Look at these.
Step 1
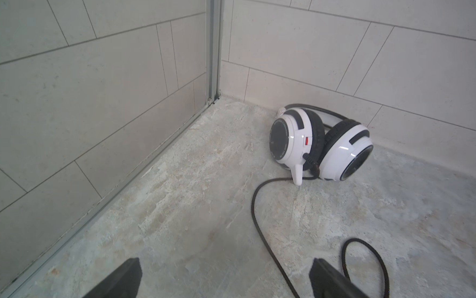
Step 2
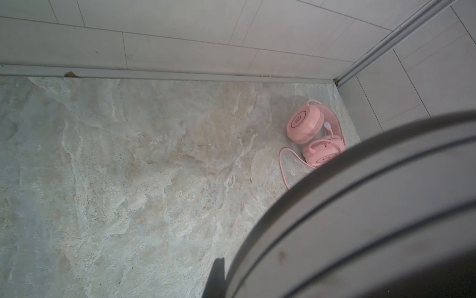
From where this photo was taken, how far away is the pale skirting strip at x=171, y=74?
Approximately 45.6 centimeters.

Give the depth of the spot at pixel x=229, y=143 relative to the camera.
Approximately 45.4 centimeters.

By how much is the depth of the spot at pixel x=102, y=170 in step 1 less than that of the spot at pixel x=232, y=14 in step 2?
12.1 centimeters.

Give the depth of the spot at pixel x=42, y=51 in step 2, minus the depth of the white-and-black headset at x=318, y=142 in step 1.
5.0 centimeters.

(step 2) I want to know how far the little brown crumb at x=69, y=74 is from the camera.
Approximately 35.6 centimeters.

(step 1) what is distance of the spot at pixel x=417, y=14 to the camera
Approximately 33.9 centimeters.

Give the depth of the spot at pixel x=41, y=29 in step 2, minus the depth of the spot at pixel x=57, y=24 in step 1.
10.8 centimeters.

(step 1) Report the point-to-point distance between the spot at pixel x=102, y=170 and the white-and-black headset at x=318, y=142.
Approximately 35.1 centimeters.

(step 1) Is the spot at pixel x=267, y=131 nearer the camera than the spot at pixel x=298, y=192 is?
No.

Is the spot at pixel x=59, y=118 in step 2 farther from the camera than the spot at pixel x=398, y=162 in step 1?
No.

